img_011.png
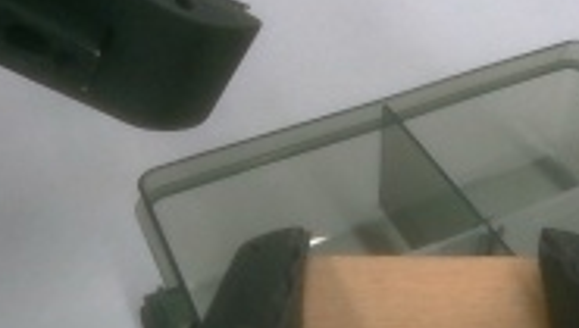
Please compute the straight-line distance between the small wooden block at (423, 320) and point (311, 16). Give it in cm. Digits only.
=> 22.2
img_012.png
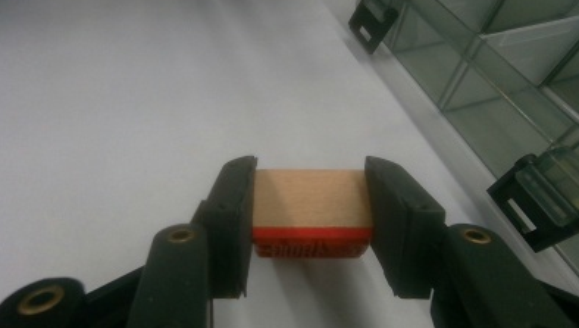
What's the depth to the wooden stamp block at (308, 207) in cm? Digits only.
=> 9.1
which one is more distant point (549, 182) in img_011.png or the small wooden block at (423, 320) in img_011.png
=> point (549, 182) in img_011.png
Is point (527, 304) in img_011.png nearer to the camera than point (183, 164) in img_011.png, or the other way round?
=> point (527, 304) in img_011.png
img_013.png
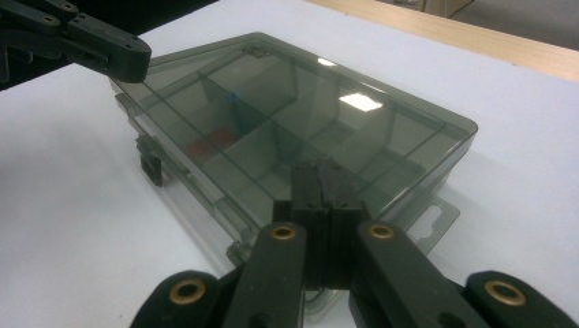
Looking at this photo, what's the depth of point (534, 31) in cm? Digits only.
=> 154.6
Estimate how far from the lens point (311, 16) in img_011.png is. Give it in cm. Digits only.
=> 29.0
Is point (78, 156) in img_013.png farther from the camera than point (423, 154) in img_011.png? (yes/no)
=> yes
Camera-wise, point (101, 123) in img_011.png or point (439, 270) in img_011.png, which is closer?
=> point (439, 270) in img_011.png
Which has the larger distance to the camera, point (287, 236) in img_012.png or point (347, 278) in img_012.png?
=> point (347, 278) in img_012.png
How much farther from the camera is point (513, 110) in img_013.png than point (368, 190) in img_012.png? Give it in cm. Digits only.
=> 14.1
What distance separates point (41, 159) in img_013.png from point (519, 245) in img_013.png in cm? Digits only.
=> 36.5
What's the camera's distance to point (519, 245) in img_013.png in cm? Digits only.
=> 16.6
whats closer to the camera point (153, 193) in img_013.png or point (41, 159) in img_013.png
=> point (153, 193) in img_013.png
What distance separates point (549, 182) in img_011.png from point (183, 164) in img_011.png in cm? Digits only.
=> 11.3
